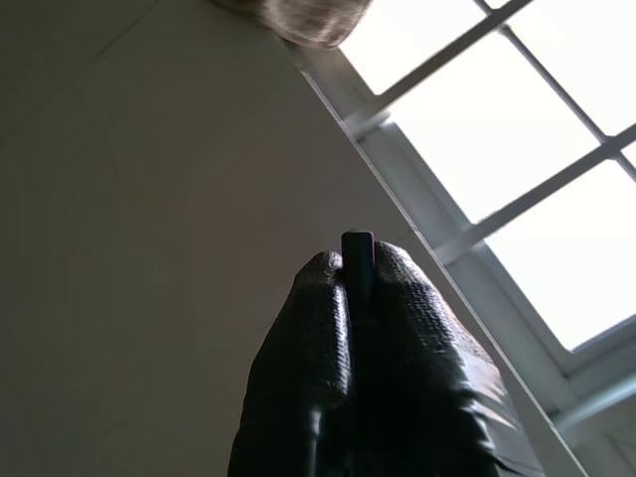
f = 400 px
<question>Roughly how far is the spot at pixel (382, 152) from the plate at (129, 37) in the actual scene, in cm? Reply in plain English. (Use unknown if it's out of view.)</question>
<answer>unknown</answer>
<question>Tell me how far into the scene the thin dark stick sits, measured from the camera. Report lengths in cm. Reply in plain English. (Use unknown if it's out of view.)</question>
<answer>The camera is 8.5 cm from the thin dark stick.</answer>
